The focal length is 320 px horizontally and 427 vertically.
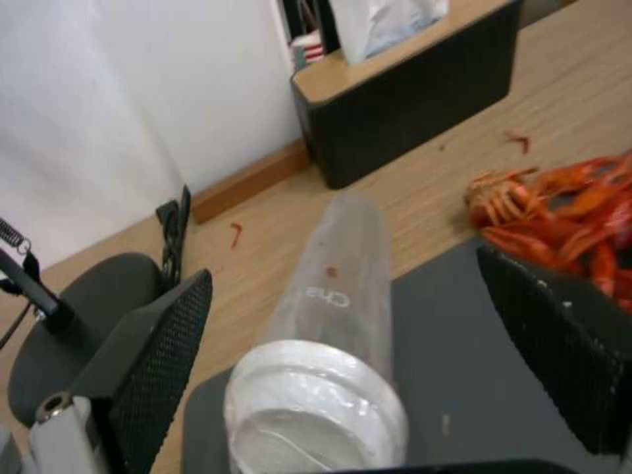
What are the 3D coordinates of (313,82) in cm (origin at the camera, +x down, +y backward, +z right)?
(-12.7, -34.5, -0.1)

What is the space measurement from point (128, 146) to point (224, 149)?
11.6 cm

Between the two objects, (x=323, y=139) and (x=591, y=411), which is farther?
(x=323, y=139)

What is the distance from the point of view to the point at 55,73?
0.332 meters

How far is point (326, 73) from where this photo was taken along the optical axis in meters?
0.354

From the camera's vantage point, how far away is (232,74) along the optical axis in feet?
1.085

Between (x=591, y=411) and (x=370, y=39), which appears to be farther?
(x=370, y=39)

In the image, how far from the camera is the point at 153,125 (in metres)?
0.373

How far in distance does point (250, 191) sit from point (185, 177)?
7.8cm

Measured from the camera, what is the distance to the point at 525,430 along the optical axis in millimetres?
180

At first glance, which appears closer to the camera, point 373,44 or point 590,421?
point 590,421

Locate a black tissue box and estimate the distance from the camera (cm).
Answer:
(409, 99), 33.6 cm

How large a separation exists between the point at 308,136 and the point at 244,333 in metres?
0.181

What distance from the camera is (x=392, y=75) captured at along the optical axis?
32.2 centimetres

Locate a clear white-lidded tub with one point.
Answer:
[329, 342]

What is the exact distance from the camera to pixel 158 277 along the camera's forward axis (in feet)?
1.116

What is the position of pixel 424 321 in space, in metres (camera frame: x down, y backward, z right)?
(0.045, -0.239, 0.082)

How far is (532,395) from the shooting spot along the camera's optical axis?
18.9 centimetres

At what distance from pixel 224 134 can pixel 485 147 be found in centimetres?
28.2
